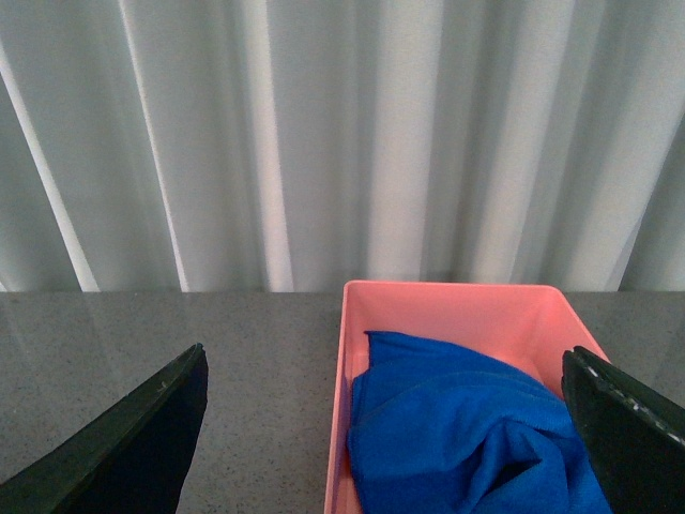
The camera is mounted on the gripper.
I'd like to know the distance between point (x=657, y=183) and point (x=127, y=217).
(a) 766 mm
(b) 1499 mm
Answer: (a) 766 mm
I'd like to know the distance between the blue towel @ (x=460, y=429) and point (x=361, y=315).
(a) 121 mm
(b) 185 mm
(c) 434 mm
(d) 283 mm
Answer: (b) 185 mm
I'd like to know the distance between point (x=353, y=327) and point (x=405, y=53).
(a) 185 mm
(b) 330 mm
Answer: (b) 330 mm
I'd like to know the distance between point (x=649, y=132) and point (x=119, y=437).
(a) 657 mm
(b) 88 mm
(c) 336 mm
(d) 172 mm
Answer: (a) 657 mm
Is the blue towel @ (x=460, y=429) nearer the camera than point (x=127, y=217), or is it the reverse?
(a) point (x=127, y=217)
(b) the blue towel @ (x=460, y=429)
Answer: (b) the blue towel @ (x=460, y=429)
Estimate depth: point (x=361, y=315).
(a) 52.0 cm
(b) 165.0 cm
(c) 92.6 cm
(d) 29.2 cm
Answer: (a) 52.0 cm
